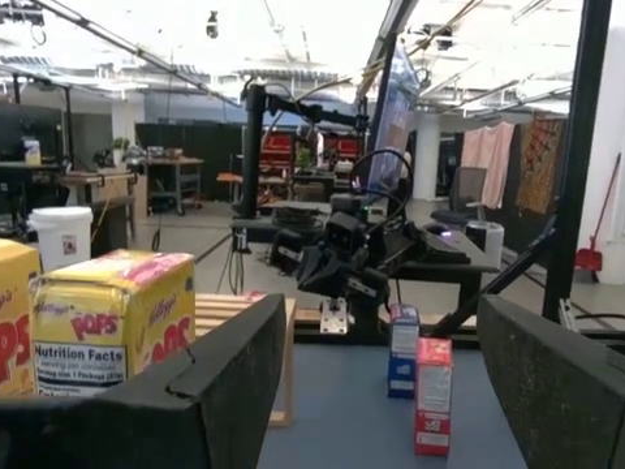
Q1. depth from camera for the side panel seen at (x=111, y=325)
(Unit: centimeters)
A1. 16.1cm

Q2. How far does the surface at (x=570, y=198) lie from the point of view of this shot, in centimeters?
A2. 71.2cm

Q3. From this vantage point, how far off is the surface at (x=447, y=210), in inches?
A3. 207.7in

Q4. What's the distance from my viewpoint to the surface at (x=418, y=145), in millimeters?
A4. 5261mm

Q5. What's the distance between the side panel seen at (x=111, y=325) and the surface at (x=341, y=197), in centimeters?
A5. 56.3cm

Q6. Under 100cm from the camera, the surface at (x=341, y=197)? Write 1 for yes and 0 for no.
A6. 1

